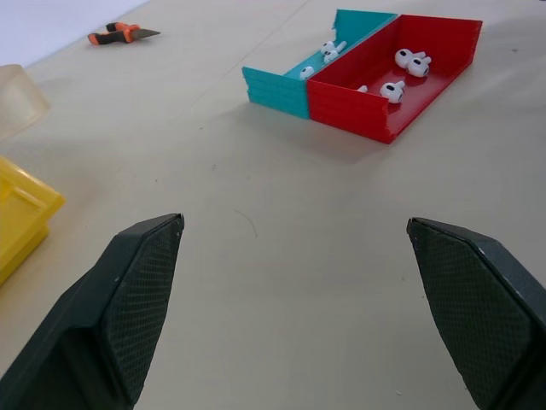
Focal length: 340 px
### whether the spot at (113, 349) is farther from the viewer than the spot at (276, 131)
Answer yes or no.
No.

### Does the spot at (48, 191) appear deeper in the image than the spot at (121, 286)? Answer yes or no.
Yes.

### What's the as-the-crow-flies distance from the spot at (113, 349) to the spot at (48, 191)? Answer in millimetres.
Roughly 222 millimetres.

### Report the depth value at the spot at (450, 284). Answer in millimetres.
Roughly 79 millimetres.

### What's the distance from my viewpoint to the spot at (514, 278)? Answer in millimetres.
Roughly 64 millimetres.

